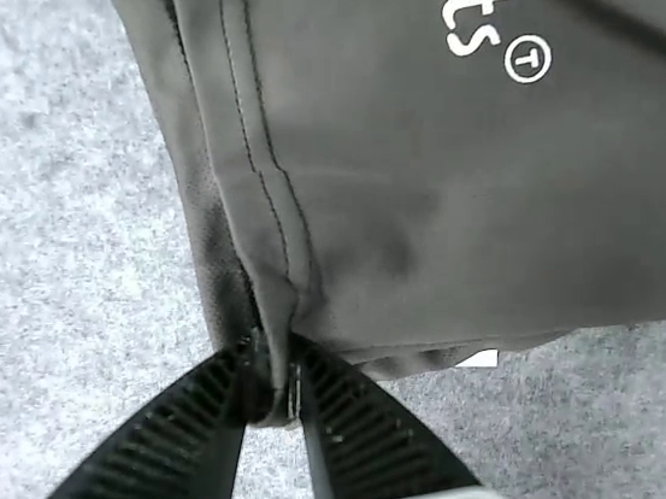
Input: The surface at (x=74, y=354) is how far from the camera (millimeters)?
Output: ~176 millimeters
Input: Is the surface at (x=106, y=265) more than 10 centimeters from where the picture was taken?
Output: yes
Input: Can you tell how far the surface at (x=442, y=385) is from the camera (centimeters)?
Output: ~18.5 centimeters
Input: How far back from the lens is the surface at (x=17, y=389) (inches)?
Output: ~7.0 inches
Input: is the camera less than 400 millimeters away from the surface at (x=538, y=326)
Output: yes
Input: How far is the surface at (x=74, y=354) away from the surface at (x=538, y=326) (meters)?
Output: ~0.144 meters
